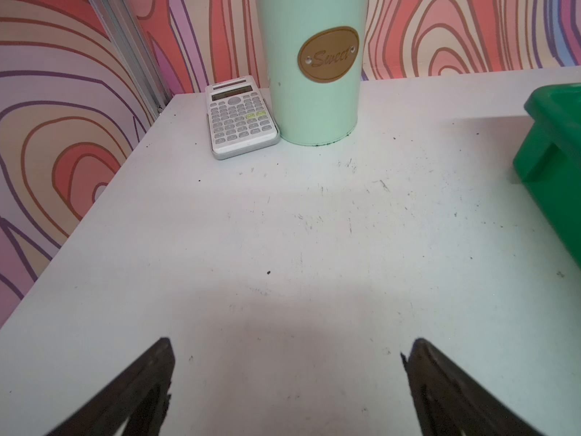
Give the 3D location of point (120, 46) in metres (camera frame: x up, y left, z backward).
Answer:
(0.240, 0.254, -0.359)

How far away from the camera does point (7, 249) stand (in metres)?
0.241

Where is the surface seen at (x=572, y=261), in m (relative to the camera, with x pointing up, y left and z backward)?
(-0.029, -0.197, -0.172)

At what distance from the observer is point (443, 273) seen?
0.581ft

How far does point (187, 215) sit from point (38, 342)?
0.448 feet

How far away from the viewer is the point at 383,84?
13.90 inches

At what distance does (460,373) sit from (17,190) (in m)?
0.381

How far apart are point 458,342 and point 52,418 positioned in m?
0.254

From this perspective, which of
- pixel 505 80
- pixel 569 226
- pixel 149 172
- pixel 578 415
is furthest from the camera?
pixel 505 80

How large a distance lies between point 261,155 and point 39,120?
24.7cm

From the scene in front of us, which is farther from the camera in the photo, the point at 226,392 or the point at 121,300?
the point at 121,300

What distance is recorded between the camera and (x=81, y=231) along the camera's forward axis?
0.243 metres

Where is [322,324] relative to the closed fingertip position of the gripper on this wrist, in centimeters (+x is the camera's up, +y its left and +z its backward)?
(-1.8, -2.2, -7.0)

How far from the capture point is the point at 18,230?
250 mm

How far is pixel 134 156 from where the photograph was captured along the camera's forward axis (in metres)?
0.311

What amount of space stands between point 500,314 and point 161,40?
51.4cm

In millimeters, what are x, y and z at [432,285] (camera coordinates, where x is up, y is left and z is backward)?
(-45, -100, -173)

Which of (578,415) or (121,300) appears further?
(121,300)

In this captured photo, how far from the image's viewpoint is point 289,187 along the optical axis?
24.7cm

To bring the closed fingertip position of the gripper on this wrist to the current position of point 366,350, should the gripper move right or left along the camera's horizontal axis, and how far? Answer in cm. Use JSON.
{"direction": "right", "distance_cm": 4.8}

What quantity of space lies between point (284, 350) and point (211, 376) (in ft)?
0.159

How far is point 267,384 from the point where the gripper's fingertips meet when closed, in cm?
7.1

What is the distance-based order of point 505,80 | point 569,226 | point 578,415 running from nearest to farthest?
point 578,415 < point 569,226 < point 505,80

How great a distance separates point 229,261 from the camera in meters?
0.203

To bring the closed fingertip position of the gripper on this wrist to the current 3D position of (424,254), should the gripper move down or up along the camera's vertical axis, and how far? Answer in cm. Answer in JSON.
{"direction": "up", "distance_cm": 2.3}

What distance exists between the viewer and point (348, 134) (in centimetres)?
28.7

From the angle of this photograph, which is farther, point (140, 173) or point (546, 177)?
point (140, 173)
